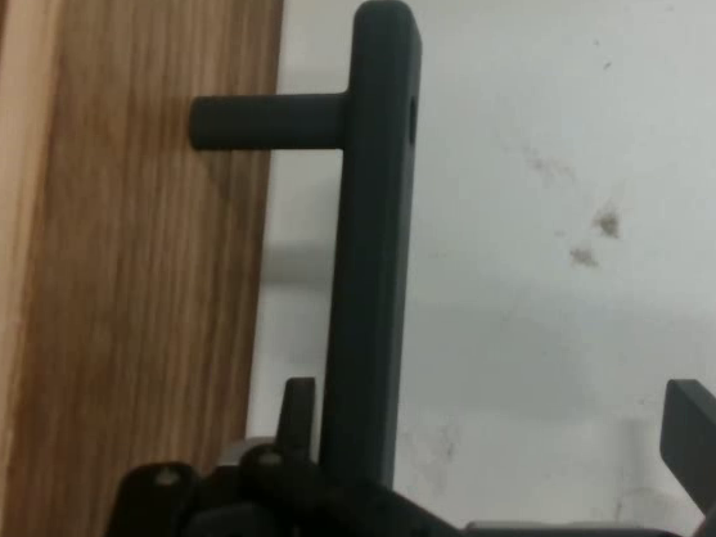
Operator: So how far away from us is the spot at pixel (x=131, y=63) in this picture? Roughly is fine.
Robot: 16 centimeters.
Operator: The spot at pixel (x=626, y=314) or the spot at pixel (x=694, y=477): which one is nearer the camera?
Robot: Closer: the spot at pixel (x=694, y=477)
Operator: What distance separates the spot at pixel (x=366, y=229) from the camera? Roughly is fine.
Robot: Maybe 17 centimeters.
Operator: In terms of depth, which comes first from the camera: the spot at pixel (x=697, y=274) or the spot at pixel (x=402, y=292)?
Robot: That would be the spot at pixel (x=402, y=292).
